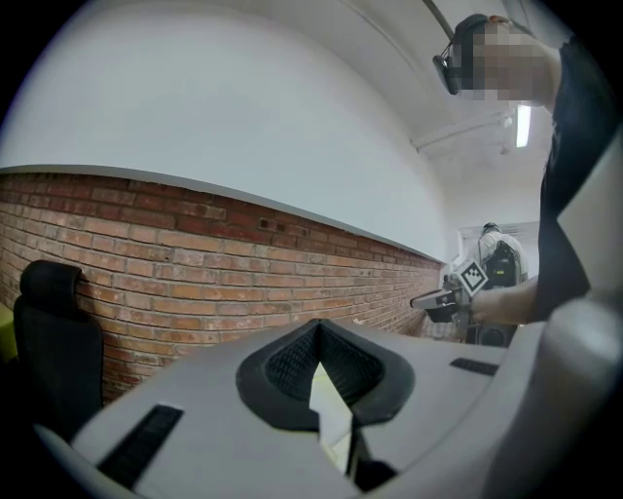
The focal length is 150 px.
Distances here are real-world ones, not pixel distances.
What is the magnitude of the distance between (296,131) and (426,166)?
2.329 m

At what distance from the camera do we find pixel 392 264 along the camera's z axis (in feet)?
3.877

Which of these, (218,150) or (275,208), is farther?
(275,208)

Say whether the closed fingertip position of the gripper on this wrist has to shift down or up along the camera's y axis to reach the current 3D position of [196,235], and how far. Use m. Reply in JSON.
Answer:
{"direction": "up", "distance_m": 0.103}

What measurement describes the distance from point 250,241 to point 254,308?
275 mm

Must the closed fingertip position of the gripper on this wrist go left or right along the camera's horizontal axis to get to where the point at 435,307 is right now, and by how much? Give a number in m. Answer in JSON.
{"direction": "right", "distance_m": 0.278}

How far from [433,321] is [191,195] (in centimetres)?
87.4

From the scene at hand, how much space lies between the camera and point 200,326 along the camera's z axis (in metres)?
0.428

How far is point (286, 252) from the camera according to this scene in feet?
2.116

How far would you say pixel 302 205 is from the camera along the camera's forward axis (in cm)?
53.0

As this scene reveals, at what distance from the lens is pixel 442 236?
6.547ft

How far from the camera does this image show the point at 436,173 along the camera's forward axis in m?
2.243

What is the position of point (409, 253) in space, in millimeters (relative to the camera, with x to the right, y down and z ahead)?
(1010, 49, 1410)

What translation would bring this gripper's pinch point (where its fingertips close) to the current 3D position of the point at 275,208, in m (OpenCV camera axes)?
(-0.160, -0.216, 0.444)

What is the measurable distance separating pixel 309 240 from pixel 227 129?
1.850ft

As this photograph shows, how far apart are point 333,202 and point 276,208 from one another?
242 millimetres

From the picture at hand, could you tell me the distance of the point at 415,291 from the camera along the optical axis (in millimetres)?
1522

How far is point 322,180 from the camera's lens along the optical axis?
58.7 centimetres

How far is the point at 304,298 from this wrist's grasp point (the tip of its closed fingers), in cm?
60.8

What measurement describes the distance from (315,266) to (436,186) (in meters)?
2.788

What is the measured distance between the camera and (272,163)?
461mm

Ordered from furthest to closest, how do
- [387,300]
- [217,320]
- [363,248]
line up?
[387,300] > [363,248] > [217,320]

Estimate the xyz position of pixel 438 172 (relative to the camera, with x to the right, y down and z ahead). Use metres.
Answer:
(2.482, -1.533, 2.228)

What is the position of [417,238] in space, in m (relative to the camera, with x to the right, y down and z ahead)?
(0.951, -0.103, 1.203)

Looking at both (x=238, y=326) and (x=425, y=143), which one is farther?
(x=425, y=143)

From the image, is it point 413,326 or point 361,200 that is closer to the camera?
point 361,200

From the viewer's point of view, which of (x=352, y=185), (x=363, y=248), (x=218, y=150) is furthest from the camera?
(x=363, y=248)
